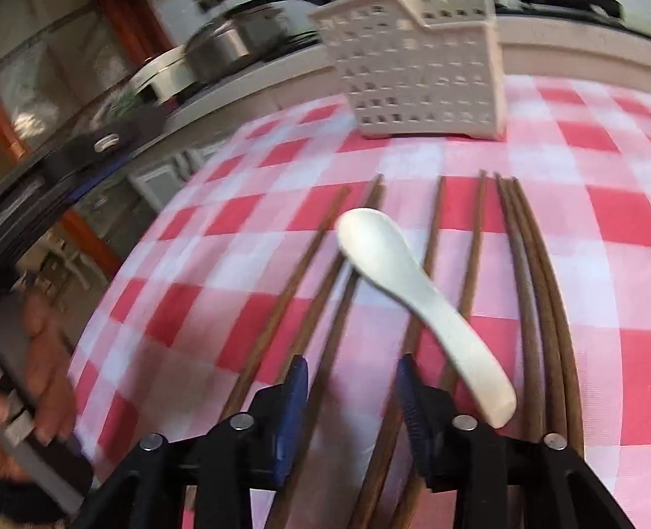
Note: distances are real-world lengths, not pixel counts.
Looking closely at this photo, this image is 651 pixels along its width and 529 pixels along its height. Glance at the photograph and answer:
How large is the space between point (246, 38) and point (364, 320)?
88.0 cm

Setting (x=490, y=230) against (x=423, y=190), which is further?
(x=423, y=190)

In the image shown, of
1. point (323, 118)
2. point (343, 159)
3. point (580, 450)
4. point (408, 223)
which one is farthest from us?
point (323, 118)

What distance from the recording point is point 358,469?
0.109 meters

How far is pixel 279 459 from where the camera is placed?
67 millimetres

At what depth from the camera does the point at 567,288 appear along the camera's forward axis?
120mm

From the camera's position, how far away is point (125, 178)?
3.687 feet

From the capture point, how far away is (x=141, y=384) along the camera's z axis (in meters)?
0.198

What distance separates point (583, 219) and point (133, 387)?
34.8 cm

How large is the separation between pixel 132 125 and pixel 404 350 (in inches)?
6.51

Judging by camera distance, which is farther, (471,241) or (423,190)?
(423,190)

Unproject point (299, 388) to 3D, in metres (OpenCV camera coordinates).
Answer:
(-0.010, 0.045, 0.104)

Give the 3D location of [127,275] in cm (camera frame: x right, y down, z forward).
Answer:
(-25.8, 0.8, 33.9)

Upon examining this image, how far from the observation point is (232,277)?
231 mm

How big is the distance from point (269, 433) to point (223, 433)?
0.52 inches

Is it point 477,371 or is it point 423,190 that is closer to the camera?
point 477,371

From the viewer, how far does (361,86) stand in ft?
0.819

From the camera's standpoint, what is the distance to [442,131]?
24.6cm

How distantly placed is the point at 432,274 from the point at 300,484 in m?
0.127

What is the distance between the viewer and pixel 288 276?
20.6 centimetres

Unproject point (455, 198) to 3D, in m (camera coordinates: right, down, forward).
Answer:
(0.087, -0.046, 0.192)

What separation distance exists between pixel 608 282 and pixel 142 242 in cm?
49.6

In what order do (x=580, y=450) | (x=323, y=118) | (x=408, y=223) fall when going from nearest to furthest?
(x=580, y=450), (x=408, y=223), (x=323, y=118)
